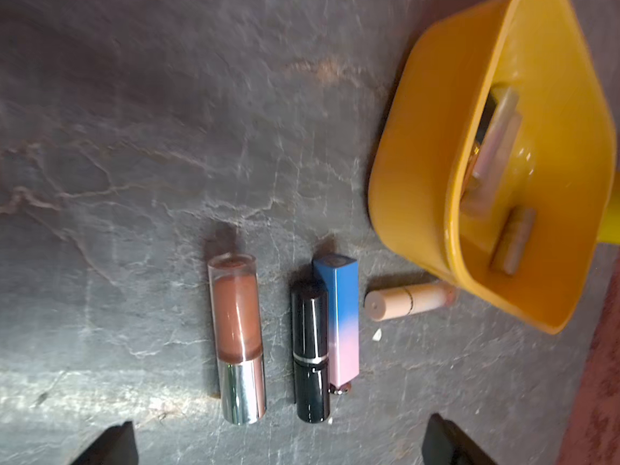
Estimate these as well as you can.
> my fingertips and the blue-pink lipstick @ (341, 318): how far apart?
The blue-pink lipstick @ (341, 318) is 11.5cm away.
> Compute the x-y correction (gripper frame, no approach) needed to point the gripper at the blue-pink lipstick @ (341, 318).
It's 3.5cm to the right and 4.3cm down.
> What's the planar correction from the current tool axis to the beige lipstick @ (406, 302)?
The alignment correction needed for the beige lipstick @ (406, 302) in the tool frame is 8.4cm to the right and 5.9cm down.
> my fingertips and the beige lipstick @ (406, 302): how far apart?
The beige lipstick @ (406, 302) is 17.1cm away.
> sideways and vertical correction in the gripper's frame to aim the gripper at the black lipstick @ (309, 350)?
The gripper should go 1.6cm to the right and 5.3cm down.
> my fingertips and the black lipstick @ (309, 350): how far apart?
The black lipstick @ (309, 350) is 10.3cm away.
